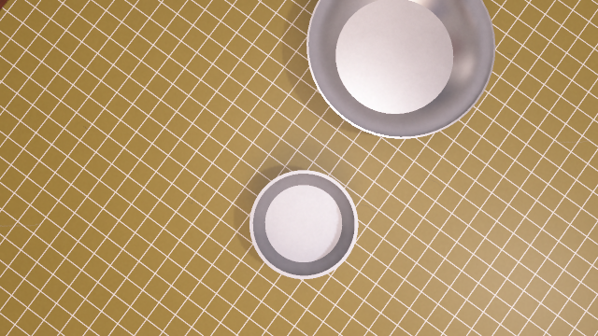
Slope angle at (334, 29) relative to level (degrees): 35
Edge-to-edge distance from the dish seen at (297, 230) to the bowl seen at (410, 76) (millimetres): 33
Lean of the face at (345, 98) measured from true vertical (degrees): 54
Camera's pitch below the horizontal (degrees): 86
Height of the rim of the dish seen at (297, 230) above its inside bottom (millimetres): 18
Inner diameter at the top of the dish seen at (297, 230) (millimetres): 60
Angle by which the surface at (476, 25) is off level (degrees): 56
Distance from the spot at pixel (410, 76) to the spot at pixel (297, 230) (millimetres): 119
